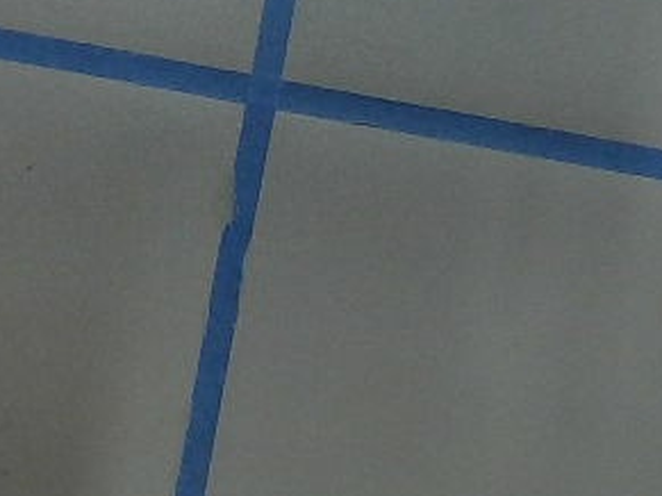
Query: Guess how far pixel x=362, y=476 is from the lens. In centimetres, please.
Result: 35.1
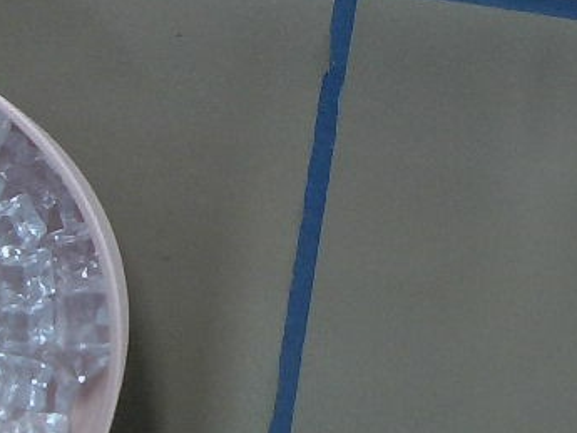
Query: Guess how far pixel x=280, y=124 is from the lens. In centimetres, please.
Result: 34.9
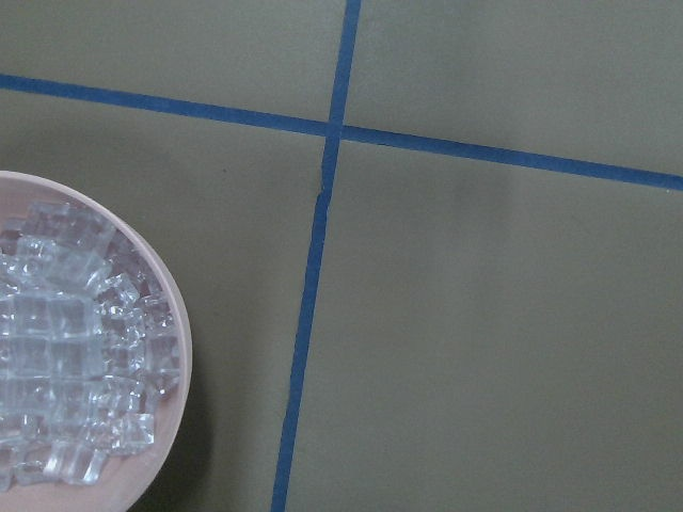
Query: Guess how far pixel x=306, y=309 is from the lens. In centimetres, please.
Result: 34.9
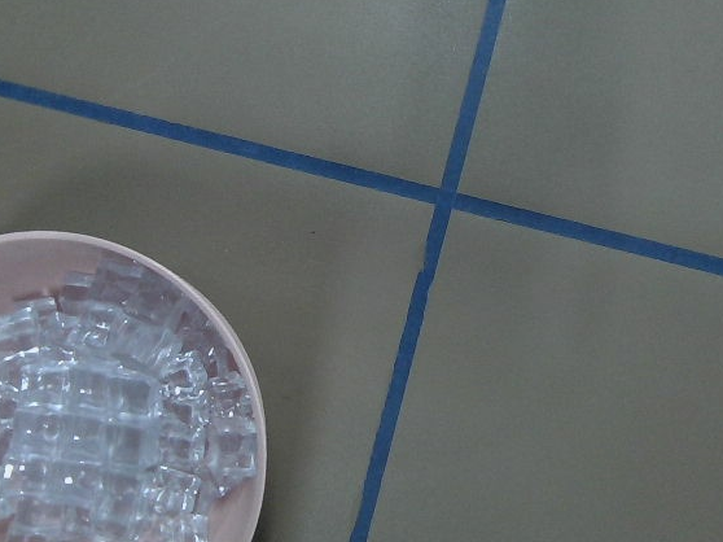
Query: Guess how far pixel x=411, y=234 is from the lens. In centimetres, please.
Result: 35.8
